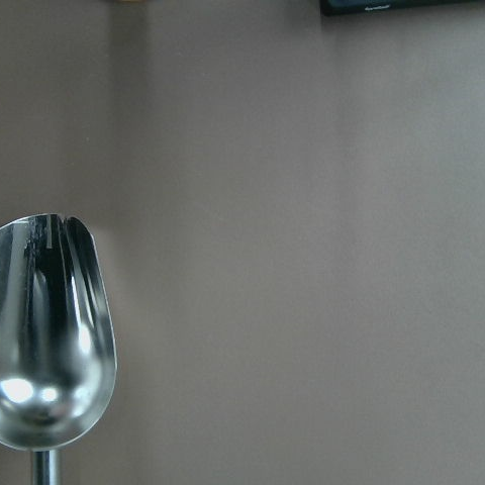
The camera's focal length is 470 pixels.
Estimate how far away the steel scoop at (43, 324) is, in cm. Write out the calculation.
Actual size ~ 14.8 cm
Edges: (32, 449), (53, 214)
Apparent size = sqrt((53 - 32)**2 + (449 - 214)**2) = 236 px
Depth = focal length * actual size / apparent size = 470 * 14.8 / 236 = 29.5 cm
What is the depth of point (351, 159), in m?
0.318
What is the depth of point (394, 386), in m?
0.335
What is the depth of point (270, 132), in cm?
31.6
